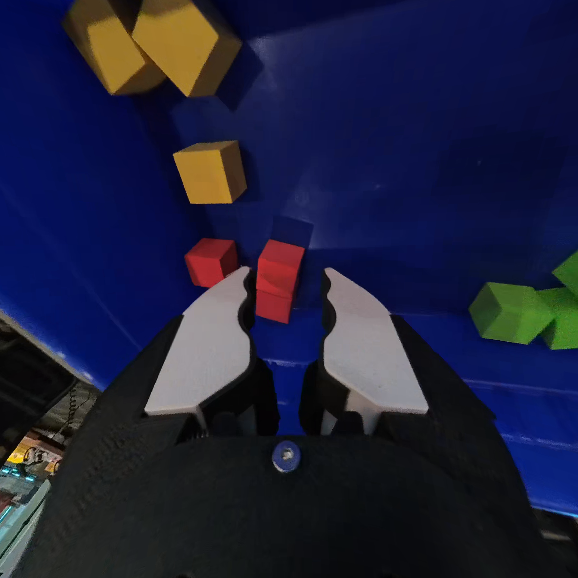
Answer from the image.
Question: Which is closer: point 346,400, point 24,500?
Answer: Point 346,400 is closer.

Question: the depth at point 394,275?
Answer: 163 mm or so.

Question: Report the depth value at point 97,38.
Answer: Point 97,38 sits about 94 mm away.

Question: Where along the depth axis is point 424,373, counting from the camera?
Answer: Looks like 71 mm.

